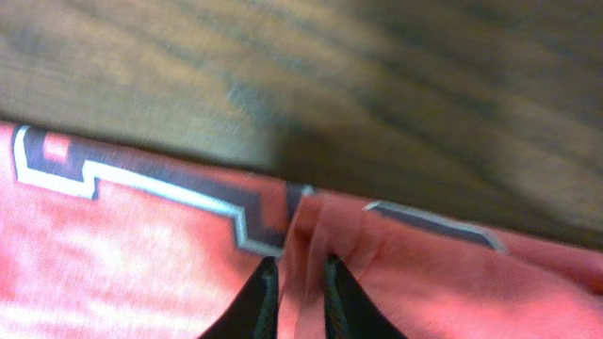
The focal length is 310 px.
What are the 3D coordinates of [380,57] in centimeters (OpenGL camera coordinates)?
(2.9, 4.0, -10.9)

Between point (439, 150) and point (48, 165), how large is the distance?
135 millimetres

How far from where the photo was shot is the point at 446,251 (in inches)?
4.02

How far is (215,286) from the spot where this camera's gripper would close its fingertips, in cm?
2.9

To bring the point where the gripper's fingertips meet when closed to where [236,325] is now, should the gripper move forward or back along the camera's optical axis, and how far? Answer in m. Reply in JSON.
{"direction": "back", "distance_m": 0.038}

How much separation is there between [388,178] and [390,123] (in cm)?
2.0

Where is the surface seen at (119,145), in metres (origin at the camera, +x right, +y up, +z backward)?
(-0.065, 0.008, -0.111)

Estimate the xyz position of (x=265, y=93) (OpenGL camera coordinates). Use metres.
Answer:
(-0.012, 0.027, -0.111)

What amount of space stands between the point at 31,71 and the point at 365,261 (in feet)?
0.449

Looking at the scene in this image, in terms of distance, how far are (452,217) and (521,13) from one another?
77 mm

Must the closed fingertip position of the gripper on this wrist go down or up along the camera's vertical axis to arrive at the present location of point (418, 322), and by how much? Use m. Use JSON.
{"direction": "down", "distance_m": 0.018}

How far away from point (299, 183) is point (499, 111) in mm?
78

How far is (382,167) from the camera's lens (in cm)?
11.3

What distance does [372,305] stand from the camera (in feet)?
0.211

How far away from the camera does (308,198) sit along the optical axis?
10.1 centimetres

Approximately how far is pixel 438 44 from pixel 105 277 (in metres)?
0.141

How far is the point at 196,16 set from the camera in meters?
0.109

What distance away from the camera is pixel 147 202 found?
0.101m

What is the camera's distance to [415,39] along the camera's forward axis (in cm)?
10.9

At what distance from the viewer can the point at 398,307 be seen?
0.340 ft

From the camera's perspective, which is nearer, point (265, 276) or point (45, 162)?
point (265, 276)

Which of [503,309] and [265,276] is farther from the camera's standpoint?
[503,309]

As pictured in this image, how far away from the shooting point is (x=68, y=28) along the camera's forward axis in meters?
0.109

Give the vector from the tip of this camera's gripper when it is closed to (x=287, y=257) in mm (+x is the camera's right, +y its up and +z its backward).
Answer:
(-3, 5, -6)
